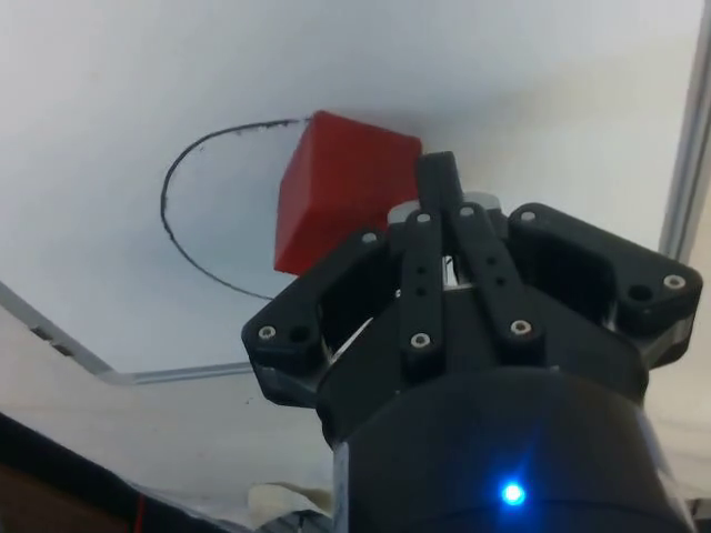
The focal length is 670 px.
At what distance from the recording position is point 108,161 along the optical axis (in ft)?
1.012

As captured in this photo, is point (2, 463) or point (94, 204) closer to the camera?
point (94, 204)

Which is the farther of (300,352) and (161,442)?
(161,442)

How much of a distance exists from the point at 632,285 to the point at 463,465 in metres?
0.069

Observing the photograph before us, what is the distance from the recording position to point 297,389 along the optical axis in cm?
15.9

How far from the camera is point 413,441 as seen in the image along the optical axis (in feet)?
0.366

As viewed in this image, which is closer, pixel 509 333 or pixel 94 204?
pixel 509 333

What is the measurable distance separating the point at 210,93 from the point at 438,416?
201 mm

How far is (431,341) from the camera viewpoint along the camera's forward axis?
0.132 meters

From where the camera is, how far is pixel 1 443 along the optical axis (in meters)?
0.900

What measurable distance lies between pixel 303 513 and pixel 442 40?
26.83 inches

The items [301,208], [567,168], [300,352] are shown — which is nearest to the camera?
[300,352]

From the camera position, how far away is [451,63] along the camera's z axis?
0.260 m

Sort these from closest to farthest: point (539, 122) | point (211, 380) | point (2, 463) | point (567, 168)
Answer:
point (539, 122)
point (567, 168)
point (211, 380)
point (2, 463)

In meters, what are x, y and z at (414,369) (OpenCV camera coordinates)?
(0.011, 0.018, 0.132)

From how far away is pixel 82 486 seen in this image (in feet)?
3.341

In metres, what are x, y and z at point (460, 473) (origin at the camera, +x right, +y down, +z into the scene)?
(0.016, 0.030, 0.103)

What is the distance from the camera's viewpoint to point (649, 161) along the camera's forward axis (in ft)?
1.005

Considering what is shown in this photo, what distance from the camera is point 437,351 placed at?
0.130 metres

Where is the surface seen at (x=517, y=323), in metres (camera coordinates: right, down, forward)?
(0.031, 0.009, 0.133)

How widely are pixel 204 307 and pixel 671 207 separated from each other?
0.268m

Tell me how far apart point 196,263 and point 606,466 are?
12.13 inches
